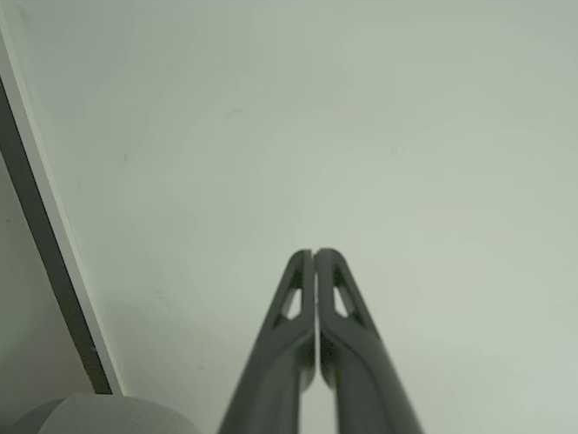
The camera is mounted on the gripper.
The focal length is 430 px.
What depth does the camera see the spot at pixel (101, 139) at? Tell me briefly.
Estimated at 67.3 centimetres.
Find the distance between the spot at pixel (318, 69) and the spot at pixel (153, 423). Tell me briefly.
58.3 centimetres or so.
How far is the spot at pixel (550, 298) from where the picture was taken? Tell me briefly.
The spot at pixel (550, 298) sits about 75.8 centimetres away.
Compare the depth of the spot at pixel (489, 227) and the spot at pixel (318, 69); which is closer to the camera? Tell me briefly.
The spot at pixel (318, 69) is the nearer one.
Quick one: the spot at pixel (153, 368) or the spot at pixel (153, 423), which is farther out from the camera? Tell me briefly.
The spot at pixel (153, 368) sits farther back.
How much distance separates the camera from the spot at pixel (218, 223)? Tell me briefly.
Maybe 73.4 centimetres.
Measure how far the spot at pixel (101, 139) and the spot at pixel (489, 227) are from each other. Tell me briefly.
About 64.2 centimetres apart.
